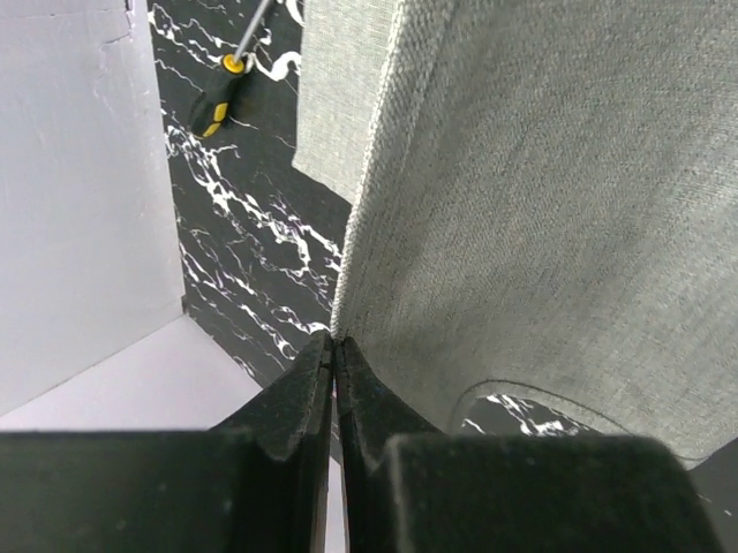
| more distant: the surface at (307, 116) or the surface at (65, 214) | surface at (65, 214) |
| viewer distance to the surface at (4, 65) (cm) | 37.3 |
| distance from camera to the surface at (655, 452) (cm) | 3.4 |
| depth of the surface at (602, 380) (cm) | 20.9 |
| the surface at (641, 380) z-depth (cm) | 20.4 |
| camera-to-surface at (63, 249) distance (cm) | 49.7 |
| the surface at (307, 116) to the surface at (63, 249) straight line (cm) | 33.2 |
